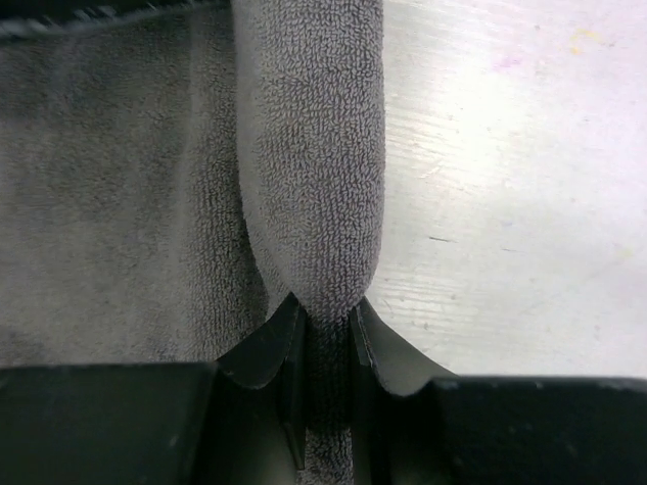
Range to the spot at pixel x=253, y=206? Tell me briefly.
Its depth is about 13.3 centimeters.
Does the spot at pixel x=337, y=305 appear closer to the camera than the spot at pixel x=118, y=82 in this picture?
Yes
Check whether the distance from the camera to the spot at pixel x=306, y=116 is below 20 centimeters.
Yes
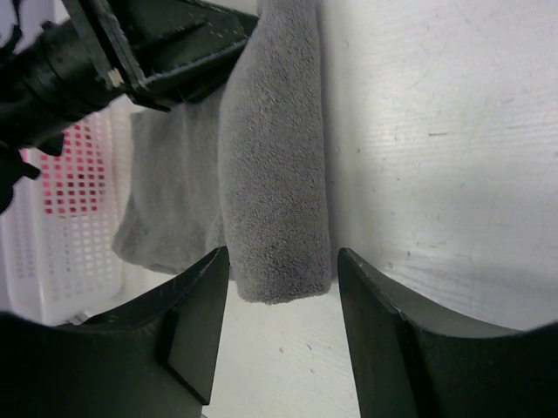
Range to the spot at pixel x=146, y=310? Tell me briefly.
Its depth is about 8.0 centimeters.
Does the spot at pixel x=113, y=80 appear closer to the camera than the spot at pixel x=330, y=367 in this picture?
Yes
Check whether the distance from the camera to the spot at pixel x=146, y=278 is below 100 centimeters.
Yes
